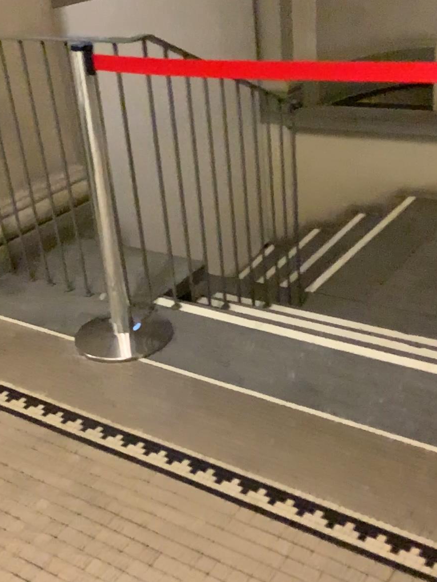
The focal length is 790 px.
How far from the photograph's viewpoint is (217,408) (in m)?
2.37

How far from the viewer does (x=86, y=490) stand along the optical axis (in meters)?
2.08

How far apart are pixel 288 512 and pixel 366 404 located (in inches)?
19.7

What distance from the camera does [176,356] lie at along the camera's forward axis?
2635 millimetres

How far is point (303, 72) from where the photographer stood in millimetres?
1981

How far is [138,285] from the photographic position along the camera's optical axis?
124 inches

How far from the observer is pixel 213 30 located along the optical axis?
4.74 m

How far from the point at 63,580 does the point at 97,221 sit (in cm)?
121

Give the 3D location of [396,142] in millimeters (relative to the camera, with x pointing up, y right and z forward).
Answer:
(931, 1118, 4966)

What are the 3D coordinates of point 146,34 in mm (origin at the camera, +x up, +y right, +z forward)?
(1406, -396, 4258)

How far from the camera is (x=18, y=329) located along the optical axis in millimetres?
2911

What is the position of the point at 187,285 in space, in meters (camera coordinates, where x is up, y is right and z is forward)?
(0.02, -0.13, 3.24)

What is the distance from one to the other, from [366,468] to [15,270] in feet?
6.23

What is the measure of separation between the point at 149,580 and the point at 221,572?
161mm

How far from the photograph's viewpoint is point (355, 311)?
3.74m

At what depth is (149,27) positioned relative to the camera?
4274mm
